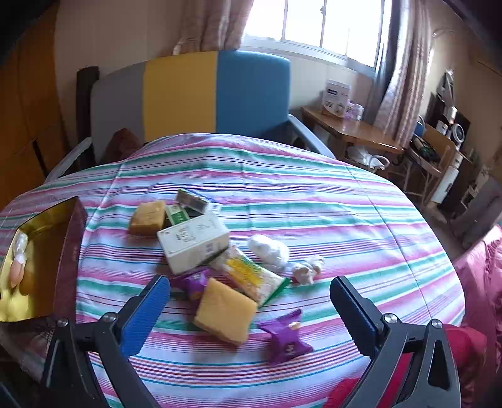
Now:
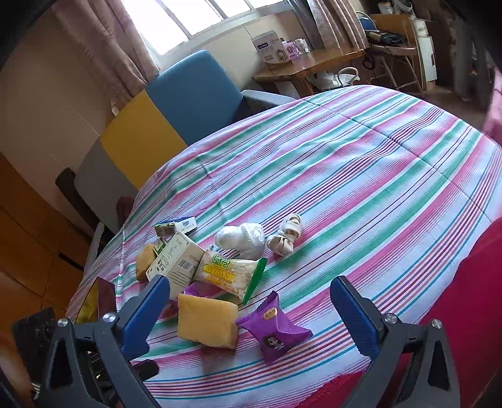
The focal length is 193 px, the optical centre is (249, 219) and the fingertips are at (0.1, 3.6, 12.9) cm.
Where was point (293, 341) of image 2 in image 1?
[300, 351]
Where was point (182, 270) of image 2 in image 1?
[202, 251]
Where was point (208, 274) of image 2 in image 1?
[232, 268]
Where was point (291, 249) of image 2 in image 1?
[311, 282]
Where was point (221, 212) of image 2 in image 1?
[248, 216]
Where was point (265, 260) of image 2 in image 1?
[288, 281]
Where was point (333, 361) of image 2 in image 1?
[317, 374]
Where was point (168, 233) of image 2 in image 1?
[192, 205]
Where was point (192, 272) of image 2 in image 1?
[207, 257]
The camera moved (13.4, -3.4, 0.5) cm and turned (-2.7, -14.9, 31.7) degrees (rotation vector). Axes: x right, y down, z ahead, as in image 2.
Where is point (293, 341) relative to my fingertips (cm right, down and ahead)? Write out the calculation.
Same point in image 1: (300, 351)
Lens distortion: too large to triangulate
Depth ≈ 15.3 cm
Right of the camera ≈ 4.1 cm
Down from the camera ≈ 11.5 cm
From the fingertips = (right, down, depth) - fingertips = (4.1, 11.5, 15.3) - (0.1, 3.6, 12.9) = (4.0, 7.9, 2.4) cm
Is that point where the fingertips would close? no
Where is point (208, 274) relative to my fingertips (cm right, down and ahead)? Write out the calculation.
Same point in image 1: (232, 268)
Lens distortion: small
With the camera's turn undone = (232, 268) rotated by (2.7, 14.9, -31.7) degrees = (306, 248)
Disparity in x = 306 - 208 = 98 px
Pixels from centre = 306 - 249 = 57 px
Depth = (focal length · move right - pixels from centre · move ahead) / disparity = (193 · 13.4 - 57 · 0.5) / 98 = (2586.2 - 28.5) / 98 = 2557.7 / 98 = 26.1 cm
Right of the camera ≈ -5.7 cm
Down from the camera ≈ 7.7 cm
From the fingertips = (right, down, depth) - fingertips = (-5.7, 7.7, 26.1) - (0.1, 3.6, 12.9) = (-5.8, 4.1, 13.2) cm
Is that point where the fingertips would close? no
